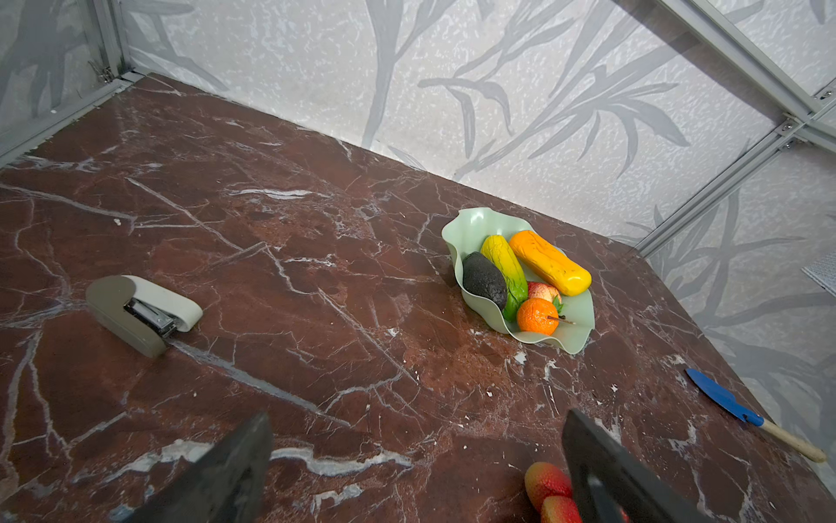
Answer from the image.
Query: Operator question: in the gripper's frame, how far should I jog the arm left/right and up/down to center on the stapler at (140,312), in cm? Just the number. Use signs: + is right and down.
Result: (-20.4, 4.3)
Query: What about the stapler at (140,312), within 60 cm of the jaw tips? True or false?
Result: True.
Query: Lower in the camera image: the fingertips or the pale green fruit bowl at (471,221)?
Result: The fingertips.
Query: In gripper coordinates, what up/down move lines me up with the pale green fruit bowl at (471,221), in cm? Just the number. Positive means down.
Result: 6.1
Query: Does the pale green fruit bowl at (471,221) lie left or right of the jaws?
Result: right
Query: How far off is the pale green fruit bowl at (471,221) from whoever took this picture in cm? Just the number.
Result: 44.0
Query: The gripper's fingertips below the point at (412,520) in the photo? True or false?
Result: False.
